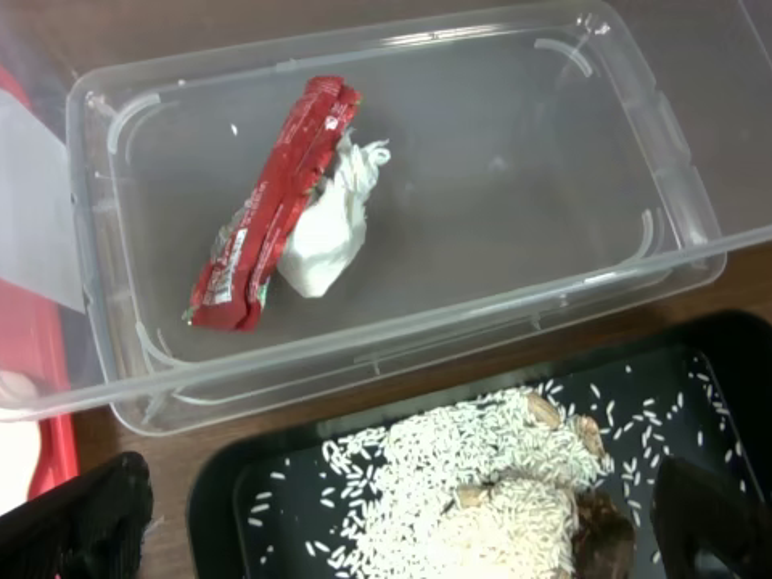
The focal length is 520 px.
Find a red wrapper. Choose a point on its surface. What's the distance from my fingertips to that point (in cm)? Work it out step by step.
Where the fingertips would meet: pixel (399, 479), depth ≈ 9.5 cm
Red wrapper: pixel (235, 274), depth ≈ 21.4 cm
Ahead = object depth - fingertip depth = 21.4 - 9.5 = 11.9 cm
Right of the fingertips ≈ -6.7 cm
Down from the fingertips ≈ -4.0 cm
Straight-line distance = sqrt(ahead^2 + right^2 + down^2) = sqrt(11.9^2 + (-6.7)^2 + (-4.0)^2) = 14.2 cm
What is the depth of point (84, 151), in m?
0.254
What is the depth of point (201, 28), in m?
0.285
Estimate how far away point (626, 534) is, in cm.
22.6
